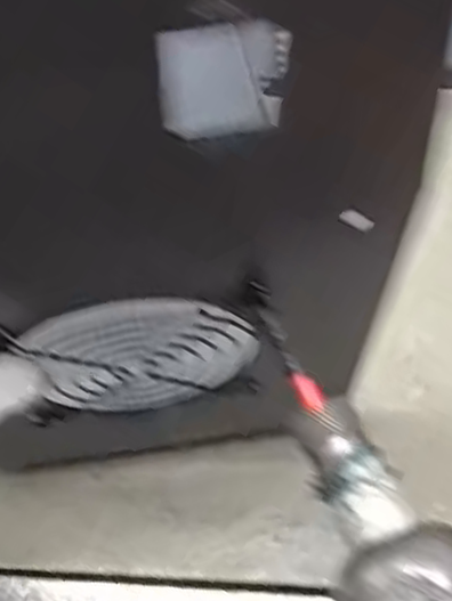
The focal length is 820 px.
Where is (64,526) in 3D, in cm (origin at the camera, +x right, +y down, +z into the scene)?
(-7.5, 10.2, 38.8)

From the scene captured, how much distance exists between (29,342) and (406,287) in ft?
0.77

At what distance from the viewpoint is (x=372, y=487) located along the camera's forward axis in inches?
9.06

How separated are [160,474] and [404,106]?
25.9 centimetres

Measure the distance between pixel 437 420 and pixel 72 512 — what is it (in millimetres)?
174

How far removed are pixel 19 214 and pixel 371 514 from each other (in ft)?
0.62

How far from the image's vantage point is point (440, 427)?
402mm

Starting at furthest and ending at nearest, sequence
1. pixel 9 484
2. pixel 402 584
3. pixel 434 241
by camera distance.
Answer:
pixel 434 241
pixel 9 484
pixel 402 584

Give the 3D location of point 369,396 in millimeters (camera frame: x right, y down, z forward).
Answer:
(67, 44, 406)

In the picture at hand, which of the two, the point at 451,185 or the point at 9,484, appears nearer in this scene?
the point at 9,484

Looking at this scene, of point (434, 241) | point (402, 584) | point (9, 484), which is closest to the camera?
point (402, 584)

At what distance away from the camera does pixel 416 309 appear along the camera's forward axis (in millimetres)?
433

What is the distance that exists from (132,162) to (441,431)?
7.43 inches

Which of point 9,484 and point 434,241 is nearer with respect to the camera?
point 9,484

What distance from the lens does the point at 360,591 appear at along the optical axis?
0.728 feet

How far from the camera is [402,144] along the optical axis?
18.81 inches

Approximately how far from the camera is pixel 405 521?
0.745 feet

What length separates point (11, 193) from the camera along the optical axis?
33.4 cm

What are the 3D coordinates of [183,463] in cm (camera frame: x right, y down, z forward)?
(-2.0, 7.4, 39.0)

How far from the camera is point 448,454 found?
15.65 inches

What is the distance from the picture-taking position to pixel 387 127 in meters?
0.48

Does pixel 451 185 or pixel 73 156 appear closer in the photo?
pixel 73 156
